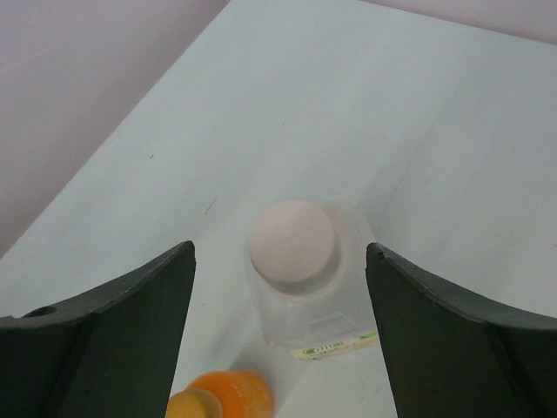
> What's the depth of the white cap in this frame?
Roughly 14.5 cm.
> left or right for the small orange bottle
Should be left.
